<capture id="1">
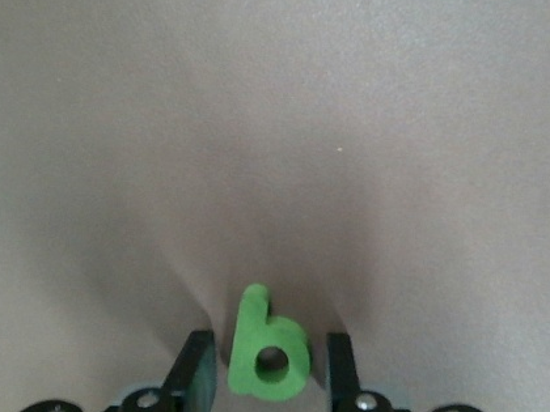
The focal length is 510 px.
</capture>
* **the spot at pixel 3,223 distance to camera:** 165 mm
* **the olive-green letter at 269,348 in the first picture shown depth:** 159 mm
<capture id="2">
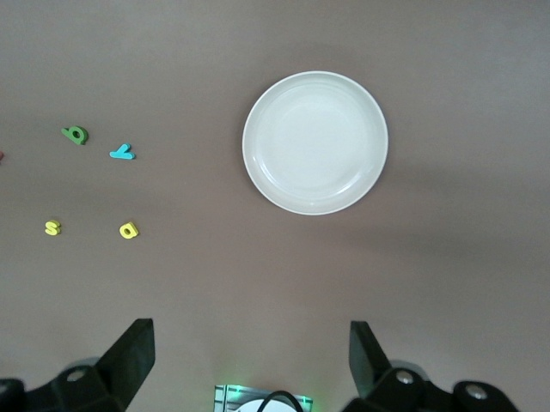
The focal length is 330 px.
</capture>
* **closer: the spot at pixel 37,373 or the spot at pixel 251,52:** the spot at pixel 251,52
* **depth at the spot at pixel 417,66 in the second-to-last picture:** 141 mm
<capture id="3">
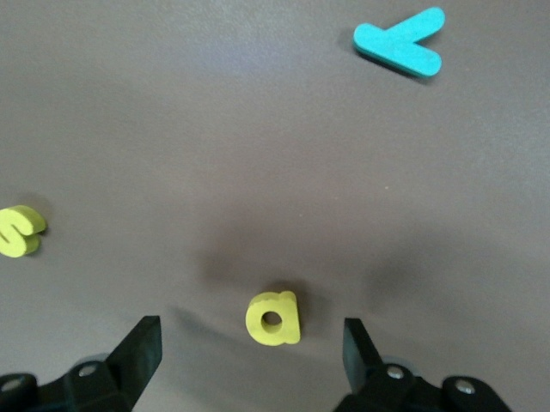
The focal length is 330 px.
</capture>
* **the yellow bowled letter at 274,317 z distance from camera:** 162 mm
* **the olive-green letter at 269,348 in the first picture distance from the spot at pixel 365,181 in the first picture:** 60 mm
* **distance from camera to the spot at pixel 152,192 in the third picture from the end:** 157 mm
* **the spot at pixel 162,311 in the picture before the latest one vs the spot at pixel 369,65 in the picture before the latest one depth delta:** 168 mm
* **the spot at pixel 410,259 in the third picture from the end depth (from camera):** 151 mm
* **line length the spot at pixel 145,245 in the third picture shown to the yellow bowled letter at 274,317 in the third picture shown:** 72 mm
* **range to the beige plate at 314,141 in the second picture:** 472 mm
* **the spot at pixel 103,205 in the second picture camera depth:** 538 mm
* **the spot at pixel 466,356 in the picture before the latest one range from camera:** 592 mm
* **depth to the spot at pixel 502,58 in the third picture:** 130 mm
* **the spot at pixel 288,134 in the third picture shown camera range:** 143 mm
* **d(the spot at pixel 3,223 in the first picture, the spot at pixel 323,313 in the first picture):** 105 mm
